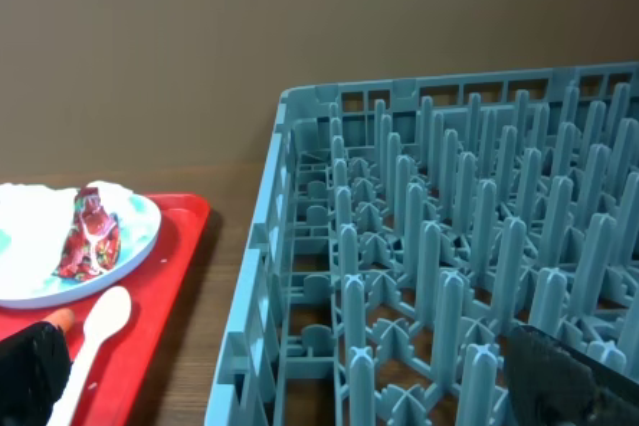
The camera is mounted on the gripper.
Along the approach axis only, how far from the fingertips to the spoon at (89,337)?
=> That'd be 19.5 cm.
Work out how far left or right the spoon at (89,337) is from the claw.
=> I'd say 14.7 cm left.
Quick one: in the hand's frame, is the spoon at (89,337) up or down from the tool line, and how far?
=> Move the gripper 18.5 cm down.
